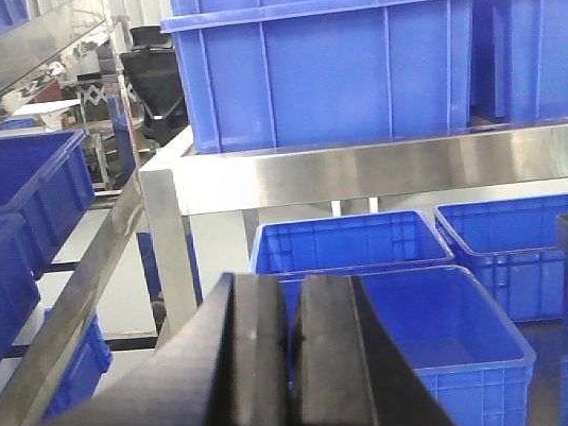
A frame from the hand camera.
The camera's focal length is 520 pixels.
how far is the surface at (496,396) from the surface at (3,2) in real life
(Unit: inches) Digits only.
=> 44.3
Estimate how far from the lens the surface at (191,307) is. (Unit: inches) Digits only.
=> 24.5
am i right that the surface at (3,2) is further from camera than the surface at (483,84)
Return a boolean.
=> true
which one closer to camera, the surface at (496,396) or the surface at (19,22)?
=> surface at (496,396)
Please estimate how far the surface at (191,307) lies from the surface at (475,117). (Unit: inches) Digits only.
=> 17.2
